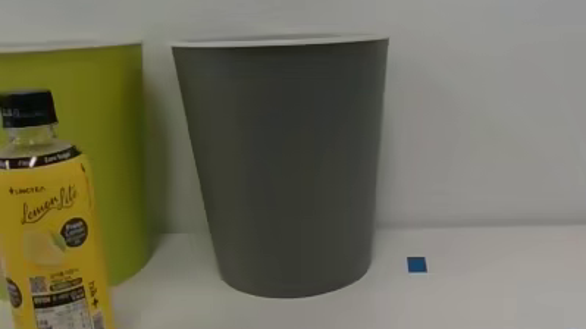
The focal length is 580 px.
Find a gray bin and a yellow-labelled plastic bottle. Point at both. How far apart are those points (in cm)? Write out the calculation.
Gray bin: pixel (285, 165), depth ≈ 48.4 cm
Yellow-labelled plastic bottle: pixel (49, 247), depth ≈ 36.6 cm
Difference in the image plane ≈ 14.9 cm
Depth difference = 48.4 - 36.6 = 11.8 cm
Distance = sqrt(difference in the image plane^2 + depth difference^2) = sqrt(14.9^2 + 11.8^2) = 19.0 cm
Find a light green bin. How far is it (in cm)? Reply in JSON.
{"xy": [105, 156], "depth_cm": 51.8}
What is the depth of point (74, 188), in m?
0.37
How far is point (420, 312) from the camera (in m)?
0.50
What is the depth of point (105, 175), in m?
0.52
